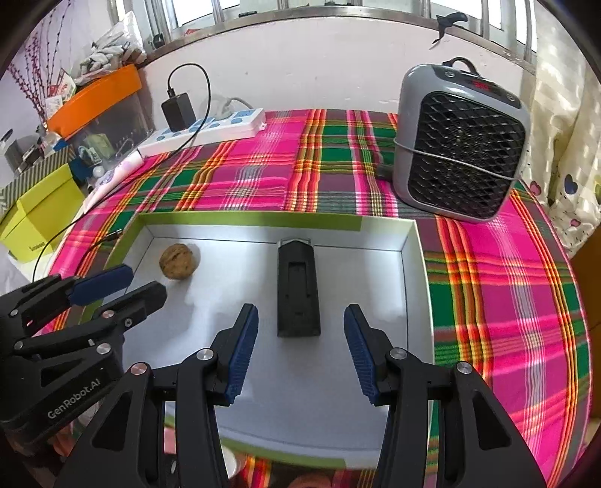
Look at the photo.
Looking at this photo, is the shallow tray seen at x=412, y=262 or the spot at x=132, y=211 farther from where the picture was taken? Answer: the spot at x=132, y=211
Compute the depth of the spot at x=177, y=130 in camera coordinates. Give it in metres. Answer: 0.330 m
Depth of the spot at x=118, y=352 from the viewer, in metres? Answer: 0.072 m
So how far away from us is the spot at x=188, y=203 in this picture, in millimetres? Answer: 232 mm
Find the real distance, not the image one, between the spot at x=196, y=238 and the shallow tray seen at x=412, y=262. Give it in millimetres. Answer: 177 mm
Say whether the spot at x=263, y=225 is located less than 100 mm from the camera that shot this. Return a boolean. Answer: false
